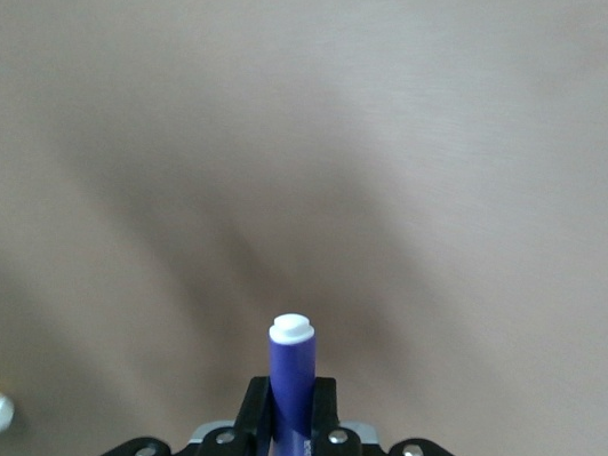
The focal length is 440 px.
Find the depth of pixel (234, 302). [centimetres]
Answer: Approximately 19.6 cm.
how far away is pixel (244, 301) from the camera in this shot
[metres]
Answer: It's about 0.195 m away.
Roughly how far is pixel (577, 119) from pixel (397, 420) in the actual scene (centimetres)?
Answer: Just about 14.7 cm.
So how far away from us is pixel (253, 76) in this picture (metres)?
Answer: Around 0.179 m.
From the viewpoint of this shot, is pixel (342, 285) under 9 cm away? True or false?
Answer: false
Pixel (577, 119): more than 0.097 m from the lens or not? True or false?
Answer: true
